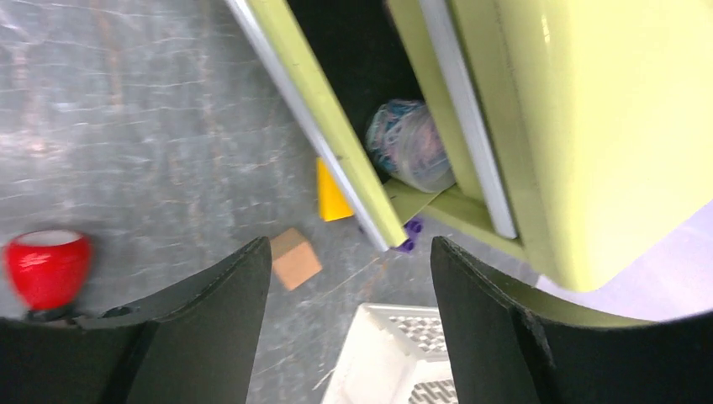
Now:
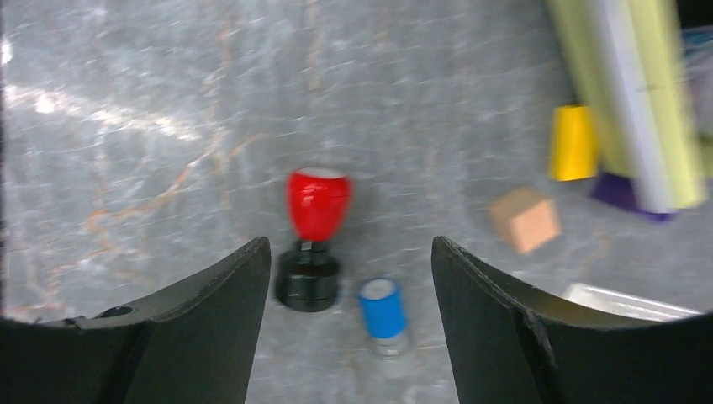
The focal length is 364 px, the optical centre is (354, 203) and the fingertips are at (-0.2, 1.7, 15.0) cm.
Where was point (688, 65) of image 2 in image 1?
[386, 133]
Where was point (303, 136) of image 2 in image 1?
[31, 198]
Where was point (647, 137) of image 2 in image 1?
[352, 194]
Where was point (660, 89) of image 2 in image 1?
[345, 159]
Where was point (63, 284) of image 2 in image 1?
out of view
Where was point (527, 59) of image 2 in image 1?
[277, 118]
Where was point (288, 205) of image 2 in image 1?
[10, 276]
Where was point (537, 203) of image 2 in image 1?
[300, 243]
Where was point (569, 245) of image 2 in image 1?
[350, 272]
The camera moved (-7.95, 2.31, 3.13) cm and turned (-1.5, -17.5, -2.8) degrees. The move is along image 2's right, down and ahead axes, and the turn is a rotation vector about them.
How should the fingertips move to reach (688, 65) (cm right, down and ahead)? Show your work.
Match in image 1: (386, 133)
Lens distortion: small
Corrected for the turn = (386, 133) rotated by (1.5, 17.5, 2.8) degrees = (510, 122)
Shift in x = 510 - 688 = -178 px
Pixels from centre = 510 - 354 = 156 px
Depth = (focal length · move right - pixels from centre · move ahead) / shift = (364 · (-7.95) - 156 · 3.13) / (-178) = (-2893.8 - 488.28) / (-178) = -3382.08 / (-178) = 19.0 cm
Right of the camera = (x - centre x) · depth / focal length = (688 - 354) · 19.0 / 364 = 17.4 cm
Down from the camera = (y - centre y) · depth / focal length = (65 - 203) · 19.0 / 364 = -7.2 cm
From the fingertips = (right, down, depth) - fingertips = (17.4, -7.2, 19.0) - (-0.2, 1.7, 15.0) = (17.6, -8.9, 4.0) cm
Would the fingertips close on that exact spot? no
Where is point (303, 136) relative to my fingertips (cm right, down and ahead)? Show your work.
Match in image 1: (31, 198)
Lens distortion: small
Corrected for the turn = (31, 198) rotated by (1.5, 17.5, 2.8) degrees = (192, 180)
Shift in x = 192 - 303 = -111 px
Pixels from centre = 192 - 354 = -162 px
Depth = (focal length · move right - pixels from centre · move ahead) / shift = (364 · (-7.95) - (-162) · 3.13) / (-111) = (-2893.8 - (-507.06)) / (-111) = -2386.74 / (-111) = 21.5 cm
Right of the camera = (x - centre x) · depth / focal length = (303 - 354) · 21.5 / 364 = -3.0 cm
Down from the camera = (y - centre y) · depth / focal length = (136 - 203) · 21.5 / 364 = -4.0 cm
From the fingertips = (right, down, depth) - fingertips = (-3.0, -4.0, 21.5) - (-0.2, 1.7, 15.0) = (-2.8, -5.7, 6.5) cm
Would the fingertips close on that exact spot? no
